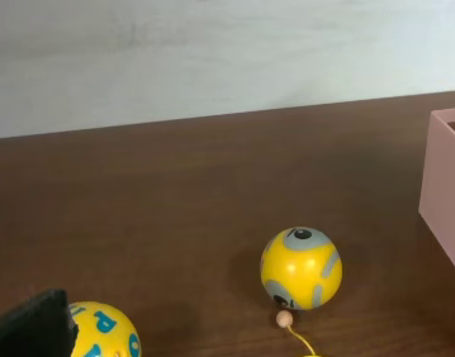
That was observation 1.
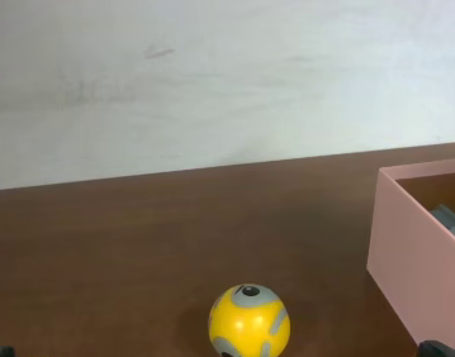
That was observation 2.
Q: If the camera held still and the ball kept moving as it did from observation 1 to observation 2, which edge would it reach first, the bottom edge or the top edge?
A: the bottom edge
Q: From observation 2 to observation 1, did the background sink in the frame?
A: no
